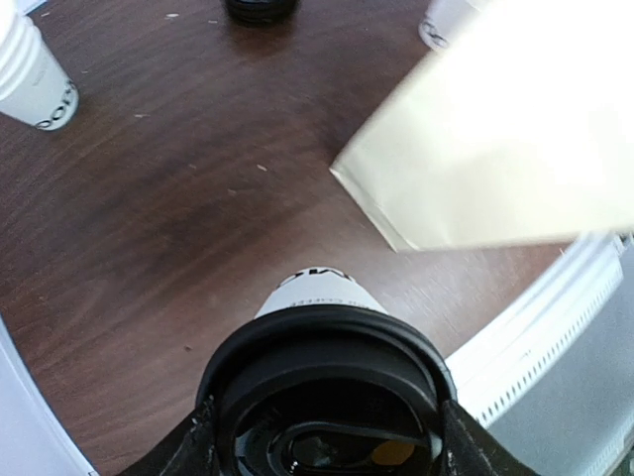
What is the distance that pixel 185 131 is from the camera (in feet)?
1.03

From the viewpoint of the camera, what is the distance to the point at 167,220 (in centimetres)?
30.8

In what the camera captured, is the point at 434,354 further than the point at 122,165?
No

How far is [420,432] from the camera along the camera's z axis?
84 millimetres

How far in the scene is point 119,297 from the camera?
295mm

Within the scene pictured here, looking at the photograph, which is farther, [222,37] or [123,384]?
[222,37]

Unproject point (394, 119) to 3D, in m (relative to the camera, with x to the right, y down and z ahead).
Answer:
(0.043, -0.080, 0.194)

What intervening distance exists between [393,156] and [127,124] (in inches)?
11.09

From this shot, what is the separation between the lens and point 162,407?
29.8 cm

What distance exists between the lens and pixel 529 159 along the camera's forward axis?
0.14m

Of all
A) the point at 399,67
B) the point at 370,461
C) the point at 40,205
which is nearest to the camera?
the point at 370,461

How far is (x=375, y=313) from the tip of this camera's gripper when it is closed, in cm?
3.7

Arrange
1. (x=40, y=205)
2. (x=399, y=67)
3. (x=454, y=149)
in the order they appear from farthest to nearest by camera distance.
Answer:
(x=399, y=67) > (x=40, y=205) > (x=454, y=149)

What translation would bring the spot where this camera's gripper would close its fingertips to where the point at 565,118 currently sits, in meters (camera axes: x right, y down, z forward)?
(0.097, -0.106, 0.012)

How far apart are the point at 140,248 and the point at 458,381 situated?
1.269ft

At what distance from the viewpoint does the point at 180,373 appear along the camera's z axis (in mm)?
304

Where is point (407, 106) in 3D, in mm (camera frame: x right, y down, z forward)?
(47, -81, 177)

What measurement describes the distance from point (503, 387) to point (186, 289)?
1.332ft

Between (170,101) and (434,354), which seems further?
(170,101)

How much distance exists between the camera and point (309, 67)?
34.1cm

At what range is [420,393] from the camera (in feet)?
0.27

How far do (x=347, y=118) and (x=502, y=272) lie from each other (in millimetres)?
266

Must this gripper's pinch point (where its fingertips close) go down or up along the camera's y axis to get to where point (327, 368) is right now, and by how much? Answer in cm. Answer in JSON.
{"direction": "up", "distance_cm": 2.2}

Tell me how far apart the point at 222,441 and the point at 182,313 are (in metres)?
0.26

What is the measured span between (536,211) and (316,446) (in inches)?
5.96

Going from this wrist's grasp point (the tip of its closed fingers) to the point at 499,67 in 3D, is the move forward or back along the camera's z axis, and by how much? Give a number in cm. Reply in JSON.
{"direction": "forward", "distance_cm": 2.0}

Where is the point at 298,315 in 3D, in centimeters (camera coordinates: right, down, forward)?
(-0.8, 1.9, 9.3)
